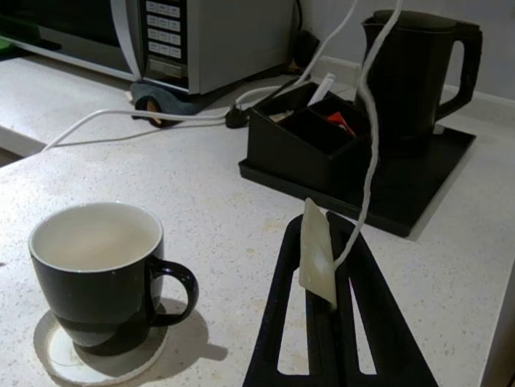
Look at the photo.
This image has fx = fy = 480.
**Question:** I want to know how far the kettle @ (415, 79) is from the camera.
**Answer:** The distance from the camera to the kettle @ (415, 79) comes out to 666 millimetres.

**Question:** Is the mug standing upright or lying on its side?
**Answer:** Standing upright

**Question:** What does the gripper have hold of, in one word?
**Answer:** Teabag

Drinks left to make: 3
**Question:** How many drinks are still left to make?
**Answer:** There are 3 drinks left to make.

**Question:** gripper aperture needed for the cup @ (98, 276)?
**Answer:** The span of the cup @ (98, 276) from edge to edge is 92 millimetres.

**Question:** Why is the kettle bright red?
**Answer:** It isn't red; it's black.

